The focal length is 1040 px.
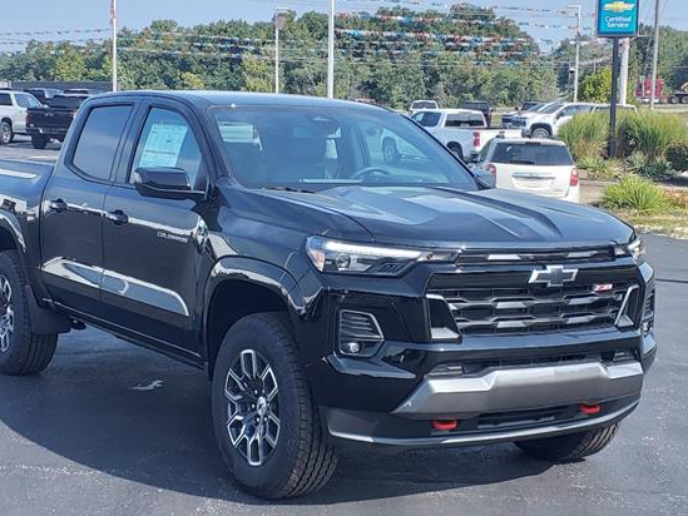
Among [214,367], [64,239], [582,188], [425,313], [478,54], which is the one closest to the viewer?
[425,313]

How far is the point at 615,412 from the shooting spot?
16.1 ft

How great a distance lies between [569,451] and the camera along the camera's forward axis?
18.2 feet

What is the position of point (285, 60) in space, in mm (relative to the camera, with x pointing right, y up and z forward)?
(-3393, 11362, 60309)

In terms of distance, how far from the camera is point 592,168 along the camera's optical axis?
26.5m

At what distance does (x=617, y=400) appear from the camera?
4858mm

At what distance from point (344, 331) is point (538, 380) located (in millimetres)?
850

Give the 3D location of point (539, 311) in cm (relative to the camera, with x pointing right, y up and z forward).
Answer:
(85, -23, 455)

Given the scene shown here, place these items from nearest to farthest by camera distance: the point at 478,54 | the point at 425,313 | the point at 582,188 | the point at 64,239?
the point at 425,313
the point at 64,239
the point at 582,188
the point at 478,54

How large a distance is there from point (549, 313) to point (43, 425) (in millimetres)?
3265

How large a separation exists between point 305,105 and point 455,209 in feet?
5.43

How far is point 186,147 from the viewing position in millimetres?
5728

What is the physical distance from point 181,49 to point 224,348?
5509 centimetres

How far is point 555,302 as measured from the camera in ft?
15.0

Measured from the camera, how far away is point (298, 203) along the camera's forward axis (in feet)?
16.0

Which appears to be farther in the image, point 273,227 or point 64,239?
point 64,239

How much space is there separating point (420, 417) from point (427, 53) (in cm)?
6707

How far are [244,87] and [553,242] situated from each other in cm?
5228

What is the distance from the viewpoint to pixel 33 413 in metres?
6.47

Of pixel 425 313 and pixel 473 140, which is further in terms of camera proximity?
pixel 473 140

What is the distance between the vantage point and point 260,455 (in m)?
4.90

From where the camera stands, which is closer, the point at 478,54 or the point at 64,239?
the point at 64,239

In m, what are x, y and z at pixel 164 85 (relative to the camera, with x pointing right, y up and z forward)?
(-9.61, 9.24, 56.05)
